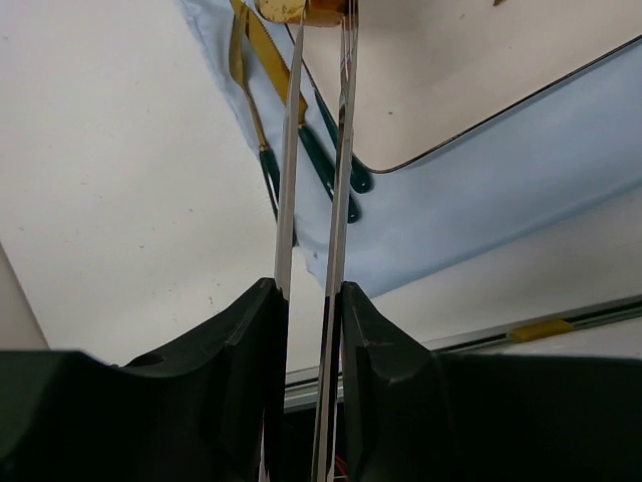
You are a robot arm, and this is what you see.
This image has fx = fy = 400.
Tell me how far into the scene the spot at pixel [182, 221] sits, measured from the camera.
The camera is separated from the spot at pixel [182, 221] by 0.369 m.
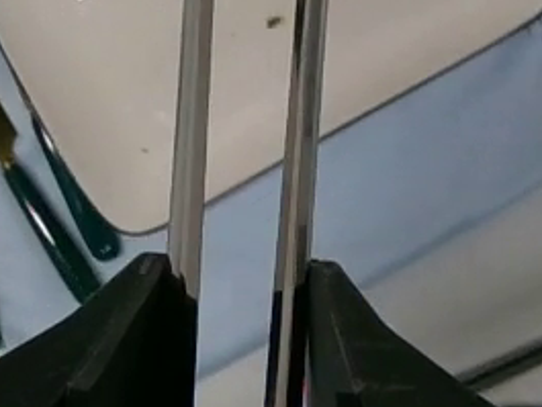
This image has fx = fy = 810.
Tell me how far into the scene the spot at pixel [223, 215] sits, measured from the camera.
The camera is separated from the spot at pixel [223, 215] by 0.408 m.
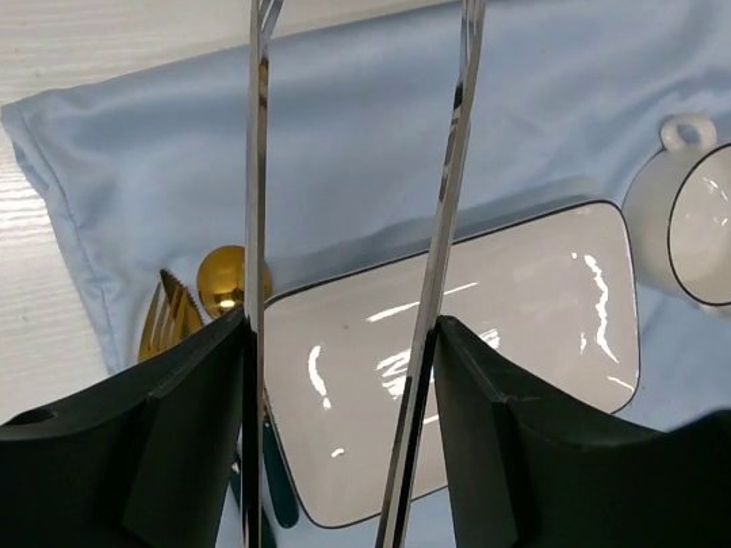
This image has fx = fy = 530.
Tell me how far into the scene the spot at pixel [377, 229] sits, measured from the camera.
The camera is separated from the spot at pixel [377, 229] by 0.321 m.
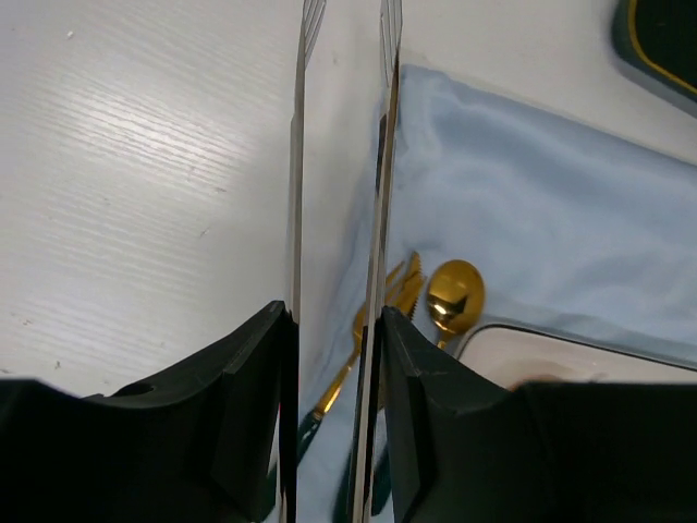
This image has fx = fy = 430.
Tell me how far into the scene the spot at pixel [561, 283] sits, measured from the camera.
The camera is separated from the spot at pixel [561, 283] by 0.288 m.
